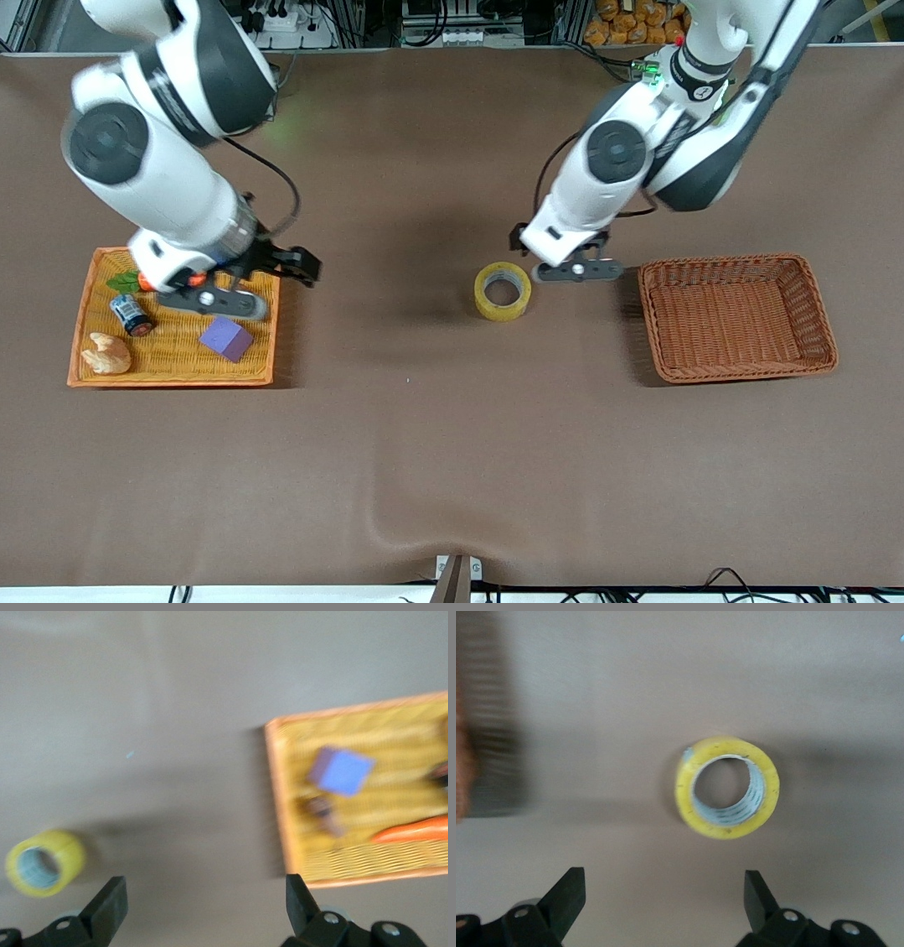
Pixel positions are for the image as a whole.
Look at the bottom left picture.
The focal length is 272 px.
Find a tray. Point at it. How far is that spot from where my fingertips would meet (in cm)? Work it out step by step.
Where the fingertips would meet: pixel (207, 878), depth ≈ 16.4 cm
Tray: pixel (328, 842), depth ≈ 49.2 cm
Ahead = object depth − fingertip depth = 49.2 − 16.4 = 32.8 cm
Right of the fingertips ≈ 19.9 cm
Down from the fingertips ≈ 5.4 cm
Distance = √(ahead² + right² + down²) = √(32.8² + 19.9² + 5.4²) = 38.7 cm
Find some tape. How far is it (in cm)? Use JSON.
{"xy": [45, 863], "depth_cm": 51.8}
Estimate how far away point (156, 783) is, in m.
0.493
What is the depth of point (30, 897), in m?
0.537
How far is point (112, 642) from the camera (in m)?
0.457
